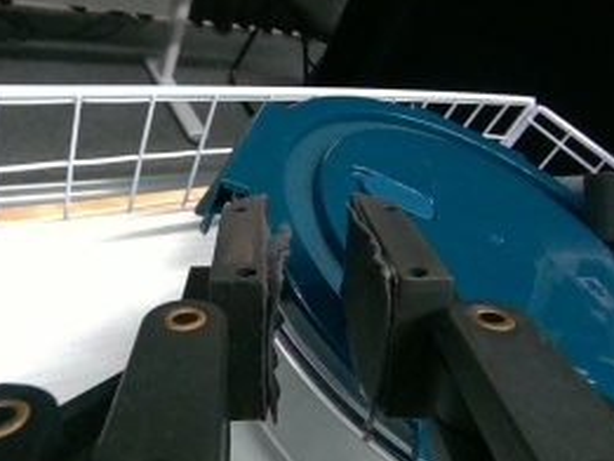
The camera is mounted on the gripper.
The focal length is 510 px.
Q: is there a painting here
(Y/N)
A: N.
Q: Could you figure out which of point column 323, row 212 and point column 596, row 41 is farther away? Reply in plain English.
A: Looks like point column 596, row 41.
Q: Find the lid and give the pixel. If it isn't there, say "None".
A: column 490, row 248
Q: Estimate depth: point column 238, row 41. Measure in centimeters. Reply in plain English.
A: 232.1 centimeters or so.
